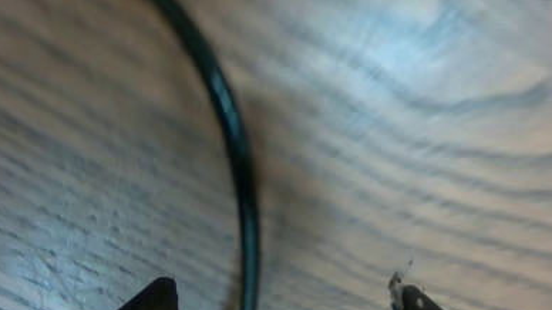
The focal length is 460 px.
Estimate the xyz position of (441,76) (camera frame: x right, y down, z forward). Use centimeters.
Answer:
(4.4, -2.1, 11.9)

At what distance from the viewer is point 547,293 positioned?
0.144m

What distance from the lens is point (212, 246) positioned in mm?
129

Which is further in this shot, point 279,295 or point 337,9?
point 279,295

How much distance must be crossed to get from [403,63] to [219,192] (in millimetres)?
59

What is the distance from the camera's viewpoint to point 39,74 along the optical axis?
11.1 centimetres

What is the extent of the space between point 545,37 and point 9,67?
0.135 metres

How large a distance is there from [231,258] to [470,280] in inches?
2.88

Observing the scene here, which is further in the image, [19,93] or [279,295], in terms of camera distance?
[279,295]

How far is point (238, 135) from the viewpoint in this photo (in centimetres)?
12.0

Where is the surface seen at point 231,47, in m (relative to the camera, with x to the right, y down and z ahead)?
(-0.011, -0.026, 0.113)

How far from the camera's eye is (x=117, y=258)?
5.04 inches

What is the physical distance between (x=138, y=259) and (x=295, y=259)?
4.3 centimetres

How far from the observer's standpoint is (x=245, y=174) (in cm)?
12.3

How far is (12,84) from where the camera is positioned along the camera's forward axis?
0.112 m

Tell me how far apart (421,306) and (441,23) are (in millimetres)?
71

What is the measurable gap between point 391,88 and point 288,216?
0.044m

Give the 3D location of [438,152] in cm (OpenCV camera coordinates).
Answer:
(4.5, -0.1, 12.6)

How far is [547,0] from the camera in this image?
0.116 m

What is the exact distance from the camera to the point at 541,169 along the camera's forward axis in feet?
0.428

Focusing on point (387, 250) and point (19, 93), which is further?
point (387, 250)
